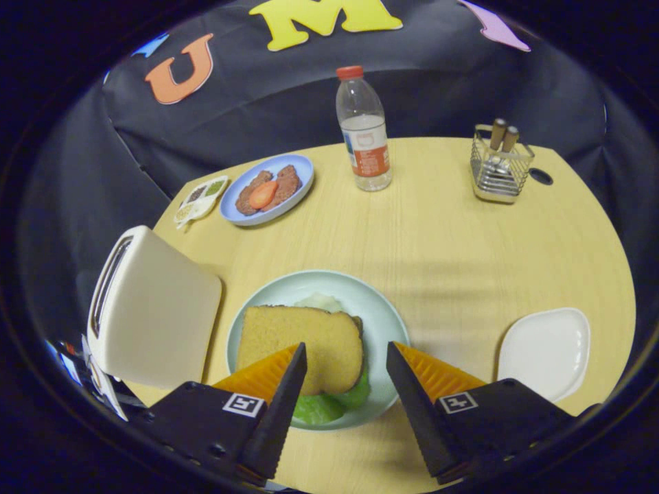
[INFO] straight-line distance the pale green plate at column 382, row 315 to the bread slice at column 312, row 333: 7.4 cm
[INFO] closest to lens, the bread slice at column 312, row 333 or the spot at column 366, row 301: the bread slice at column 312, row 333
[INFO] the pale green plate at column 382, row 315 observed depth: 20.7 cm
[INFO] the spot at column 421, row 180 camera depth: 34.3 cm
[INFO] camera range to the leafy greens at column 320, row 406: 14.1 cm
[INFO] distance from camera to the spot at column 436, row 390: 7.1 cm
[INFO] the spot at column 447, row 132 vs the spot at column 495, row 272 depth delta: 26.9 cm
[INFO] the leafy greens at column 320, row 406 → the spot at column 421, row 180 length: 39.3 cm
